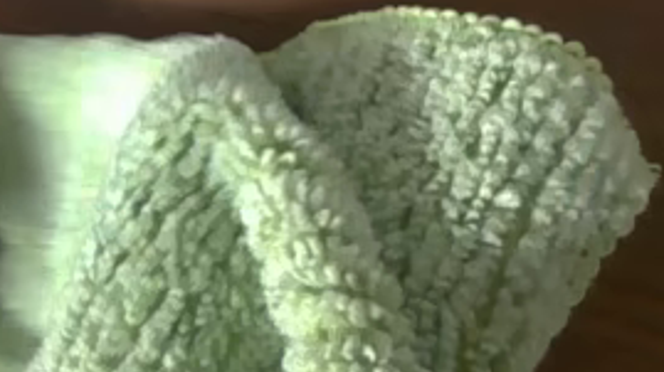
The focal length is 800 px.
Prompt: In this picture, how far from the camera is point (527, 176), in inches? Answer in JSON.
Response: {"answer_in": 3.9}

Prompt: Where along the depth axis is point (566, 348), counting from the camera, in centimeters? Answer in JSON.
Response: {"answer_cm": 16.5}

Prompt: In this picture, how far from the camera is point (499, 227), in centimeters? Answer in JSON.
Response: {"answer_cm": 9.8}

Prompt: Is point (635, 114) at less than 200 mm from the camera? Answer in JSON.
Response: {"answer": true}

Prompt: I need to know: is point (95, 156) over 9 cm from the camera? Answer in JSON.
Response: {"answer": true}

